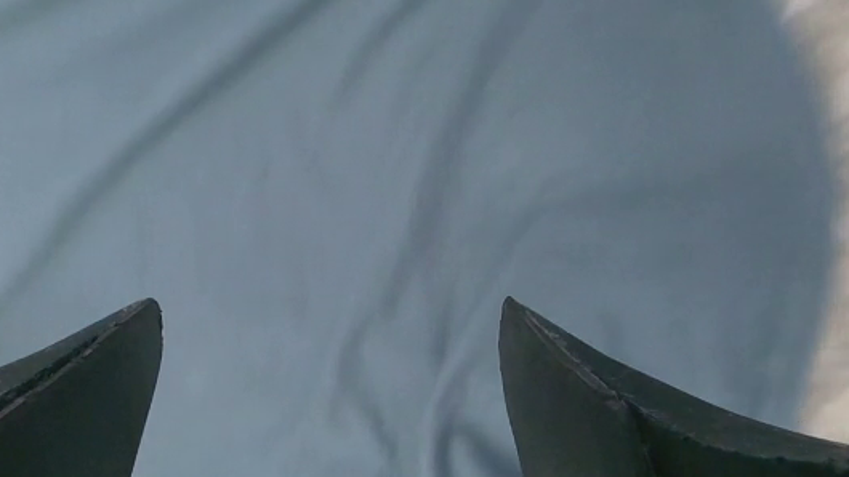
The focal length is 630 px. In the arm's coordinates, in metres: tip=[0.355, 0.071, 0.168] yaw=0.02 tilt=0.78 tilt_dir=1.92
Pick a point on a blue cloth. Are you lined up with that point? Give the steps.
Blue cloth: pixel (327, 106)
Where the gripper would land if lowered vertically: (442, 234)
Offset right in the picture ~ -0.057 m
Offset up in the picture ~ 0.060 m
Picture right, in the arm's axes = (cos(yaw), sin(yaw)) = (cos(0.02), sin(0.02)) = (1.000, 0.020)
Picture up, in the arm's axes = (-sin(yaw), cos(yaw)) = (-0.020, 1.000)
Move = offset right * picture right + offset up * picture up = -0.057 * (1.000, 0.020) + 0.060 * (-0.020, 1.000) = (-0.058, 0.059) m
Goal = tip + move = (0.355, 0.071) + (-0.058, 0.059) = (0.297, 0.130) m
Distance to move = sqrt((-0.058)**2 + 0.059**2) = 0.083 m
Lined up (within 0.02 m)? 0.083 >= 0.02, so no
